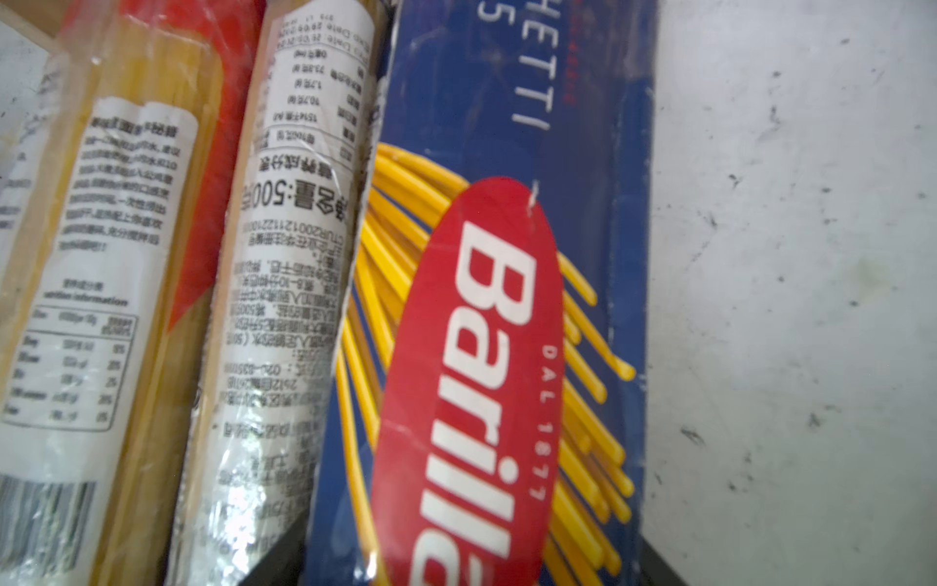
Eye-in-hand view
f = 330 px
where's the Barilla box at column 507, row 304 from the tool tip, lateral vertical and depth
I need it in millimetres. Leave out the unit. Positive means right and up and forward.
[10, 59, -4]

